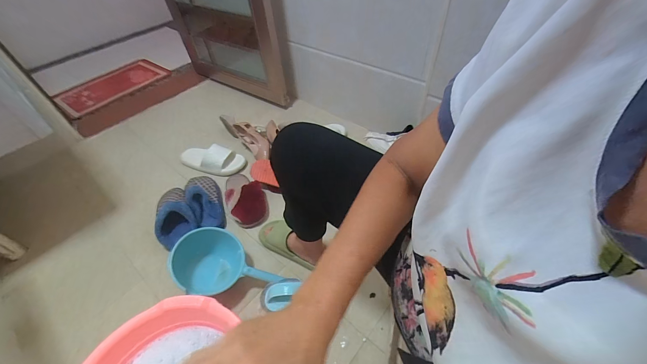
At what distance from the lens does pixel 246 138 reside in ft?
3.845

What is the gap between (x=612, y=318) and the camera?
0.148 metres

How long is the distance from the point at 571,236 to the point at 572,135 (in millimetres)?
64

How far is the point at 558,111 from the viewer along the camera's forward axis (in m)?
0.171

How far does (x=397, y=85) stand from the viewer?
102.3 centimetres

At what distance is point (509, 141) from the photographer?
0.189m

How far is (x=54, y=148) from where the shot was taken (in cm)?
122.5

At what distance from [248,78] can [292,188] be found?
110.2 cm

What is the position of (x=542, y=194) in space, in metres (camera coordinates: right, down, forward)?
(0.145, 0.008, 0.182)

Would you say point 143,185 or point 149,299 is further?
point 143,185

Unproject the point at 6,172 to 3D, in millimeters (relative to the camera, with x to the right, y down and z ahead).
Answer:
(-1359, -40, 1178)

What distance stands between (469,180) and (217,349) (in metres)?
0.240

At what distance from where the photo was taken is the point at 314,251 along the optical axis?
29.44 inches

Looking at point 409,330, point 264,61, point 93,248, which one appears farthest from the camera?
point 264,61

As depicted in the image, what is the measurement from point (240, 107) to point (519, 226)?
4.715 feet

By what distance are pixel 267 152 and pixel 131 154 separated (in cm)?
61.8

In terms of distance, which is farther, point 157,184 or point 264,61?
point 264,61

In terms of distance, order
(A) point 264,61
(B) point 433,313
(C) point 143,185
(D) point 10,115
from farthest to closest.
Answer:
(A) point 264,61 → (C) point 143,185 → (D) point 10,115 → (B) point 433,313

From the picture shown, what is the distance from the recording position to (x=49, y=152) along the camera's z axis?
1.228 meters

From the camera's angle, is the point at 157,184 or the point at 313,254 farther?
the point at 157,184

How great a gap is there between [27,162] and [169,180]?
69.7cm

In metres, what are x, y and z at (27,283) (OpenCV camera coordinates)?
(-0.912, 0.312, 0.845)

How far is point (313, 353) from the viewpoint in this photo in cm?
22.7
